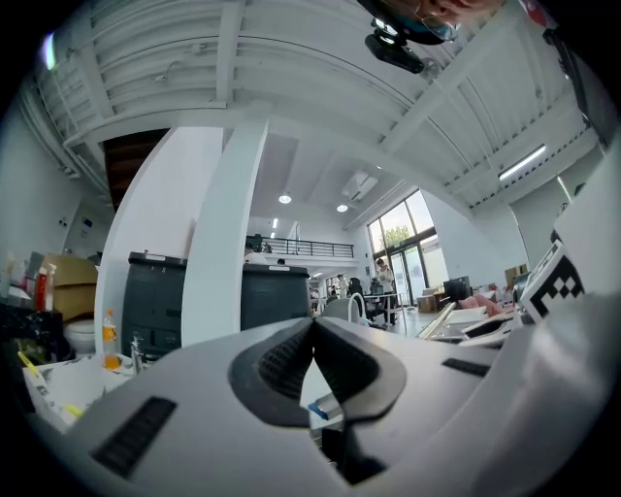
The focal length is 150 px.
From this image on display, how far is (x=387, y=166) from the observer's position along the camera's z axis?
5.326 ft

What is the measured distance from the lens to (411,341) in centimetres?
6.3

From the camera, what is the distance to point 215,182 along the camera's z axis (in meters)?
0.628

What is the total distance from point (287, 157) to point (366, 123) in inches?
155.22

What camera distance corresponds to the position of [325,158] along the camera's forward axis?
180.51 inches

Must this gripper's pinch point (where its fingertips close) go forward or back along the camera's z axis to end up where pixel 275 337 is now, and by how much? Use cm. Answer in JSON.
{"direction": "back", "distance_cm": 3.4}

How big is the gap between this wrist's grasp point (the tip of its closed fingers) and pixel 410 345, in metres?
0.067

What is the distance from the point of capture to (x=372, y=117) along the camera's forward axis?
1249 millimetres

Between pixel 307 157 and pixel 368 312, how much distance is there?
4899mm

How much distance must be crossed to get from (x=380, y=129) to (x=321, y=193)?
491.9cm

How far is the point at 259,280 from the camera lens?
840 mm

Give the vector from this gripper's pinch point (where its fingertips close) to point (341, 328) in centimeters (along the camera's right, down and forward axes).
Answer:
(1.1, -0.1, -2.2)

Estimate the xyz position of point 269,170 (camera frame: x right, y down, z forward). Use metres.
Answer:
(-1.591, -2.928, 5.035)

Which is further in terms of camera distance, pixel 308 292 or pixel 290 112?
pixel 290 112

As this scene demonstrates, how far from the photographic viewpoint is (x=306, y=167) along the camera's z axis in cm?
492.9

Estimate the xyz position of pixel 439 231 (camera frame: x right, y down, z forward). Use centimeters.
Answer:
(408.7, -52.6, 381.4)

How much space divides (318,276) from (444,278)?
506.3cm

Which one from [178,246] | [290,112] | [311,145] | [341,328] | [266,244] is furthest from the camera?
[266,244]

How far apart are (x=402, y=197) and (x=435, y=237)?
2087 mm

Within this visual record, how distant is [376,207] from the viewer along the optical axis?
5.925 metres

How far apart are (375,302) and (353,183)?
446.1 centimetres

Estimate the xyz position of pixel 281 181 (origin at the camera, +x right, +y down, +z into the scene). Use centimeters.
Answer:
(-119.9, -271.2, 556.9)

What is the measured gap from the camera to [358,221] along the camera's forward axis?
6925 millimetres

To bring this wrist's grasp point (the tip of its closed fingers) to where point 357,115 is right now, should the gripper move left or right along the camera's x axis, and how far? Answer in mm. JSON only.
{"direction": "right", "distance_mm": 496}

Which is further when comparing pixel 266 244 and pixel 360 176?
pixel 266 244

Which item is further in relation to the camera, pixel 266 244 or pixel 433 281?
pixel 266 244

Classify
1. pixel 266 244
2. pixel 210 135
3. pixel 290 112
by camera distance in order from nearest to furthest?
pixel 290 112 < pixel 210 135 < pixel 266 244
